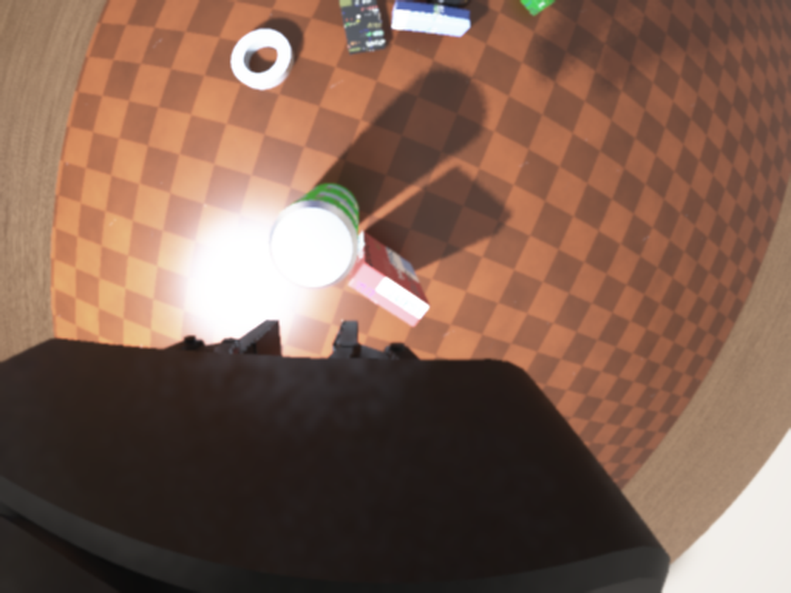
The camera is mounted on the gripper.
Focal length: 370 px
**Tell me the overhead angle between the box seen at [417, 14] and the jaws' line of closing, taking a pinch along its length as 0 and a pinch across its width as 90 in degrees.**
3°

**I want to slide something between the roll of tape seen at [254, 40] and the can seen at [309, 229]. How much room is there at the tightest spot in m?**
0.102 m

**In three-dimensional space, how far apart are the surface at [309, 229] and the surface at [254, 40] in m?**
0.198 m

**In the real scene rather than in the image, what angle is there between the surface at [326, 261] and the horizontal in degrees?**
0°

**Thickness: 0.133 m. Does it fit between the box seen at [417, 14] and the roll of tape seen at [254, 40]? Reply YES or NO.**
NO

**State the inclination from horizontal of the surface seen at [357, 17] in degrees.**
0°

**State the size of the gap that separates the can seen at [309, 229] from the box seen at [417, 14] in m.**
0.154 m

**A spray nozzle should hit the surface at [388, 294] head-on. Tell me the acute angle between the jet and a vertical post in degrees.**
0°

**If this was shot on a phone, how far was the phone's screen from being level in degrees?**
22°

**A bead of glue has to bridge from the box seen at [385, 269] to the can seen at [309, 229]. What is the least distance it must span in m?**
0.009 m

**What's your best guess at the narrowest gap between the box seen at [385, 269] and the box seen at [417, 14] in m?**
0.192 m

